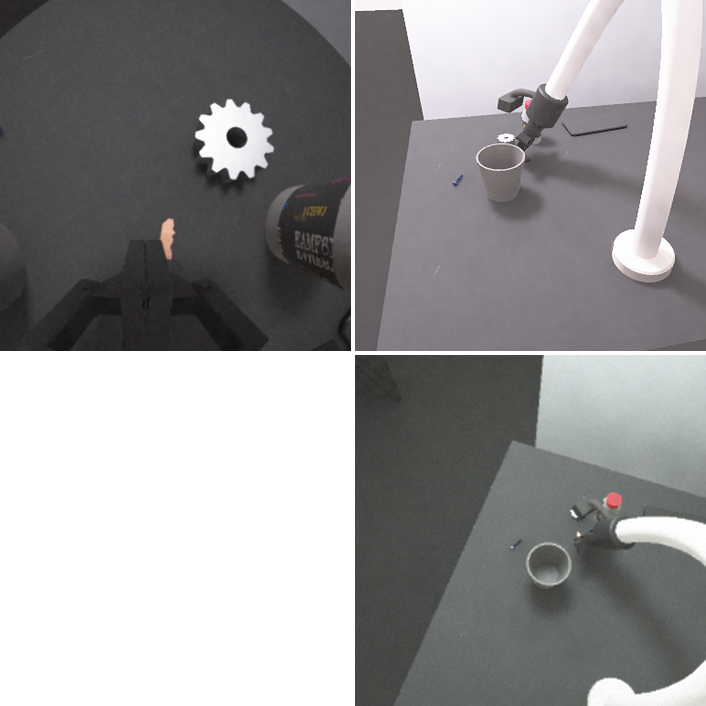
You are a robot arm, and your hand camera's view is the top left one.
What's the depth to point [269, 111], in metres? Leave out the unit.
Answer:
0.116
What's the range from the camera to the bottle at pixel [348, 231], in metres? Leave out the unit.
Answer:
0.046
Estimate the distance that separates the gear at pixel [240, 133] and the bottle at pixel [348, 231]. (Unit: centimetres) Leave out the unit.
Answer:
6.9
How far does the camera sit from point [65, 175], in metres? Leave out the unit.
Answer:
0.109
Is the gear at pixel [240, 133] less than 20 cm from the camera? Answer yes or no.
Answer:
yes
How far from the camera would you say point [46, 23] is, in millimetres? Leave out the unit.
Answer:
126
